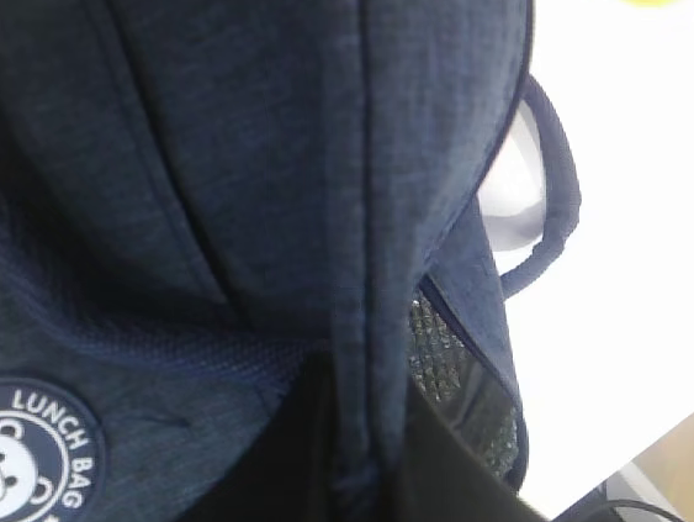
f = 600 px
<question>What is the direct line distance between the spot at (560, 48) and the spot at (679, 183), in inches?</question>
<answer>Roughly 4.1in.</answer>
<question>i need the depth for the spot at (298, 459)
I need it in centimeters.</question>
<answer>Approximately 8.2cm.</answer>
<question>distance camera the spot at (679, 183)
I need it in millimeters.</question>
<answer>That's 334mm.</answer>
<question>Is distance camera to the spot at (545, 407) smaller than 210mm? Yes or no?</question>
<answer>No</answer>
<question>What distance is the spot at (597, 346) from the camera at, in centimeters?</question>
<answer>Its depth is about 33.6cm.</answer>
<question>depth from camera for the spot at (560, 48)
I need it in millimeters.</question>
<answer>298mm or so.</answer>
